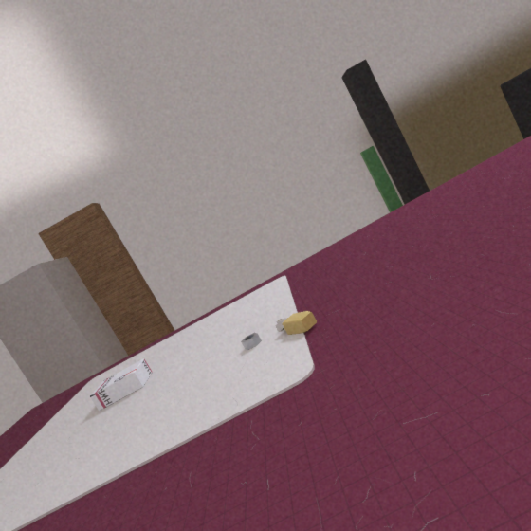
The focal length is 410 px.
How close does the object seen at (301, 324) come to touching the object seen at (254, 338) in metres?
0.02
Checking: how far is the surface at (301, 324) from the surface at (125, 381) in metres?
0.23
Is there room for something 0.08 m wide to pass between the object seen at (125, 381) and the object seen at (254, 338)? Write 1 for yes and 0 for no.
1
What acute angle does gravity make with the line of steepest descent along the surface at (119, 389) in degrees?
0
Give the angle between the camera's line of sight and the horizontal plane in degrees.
7
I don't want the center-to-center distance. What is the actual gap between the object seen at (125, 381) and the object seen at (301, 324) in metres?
0.18
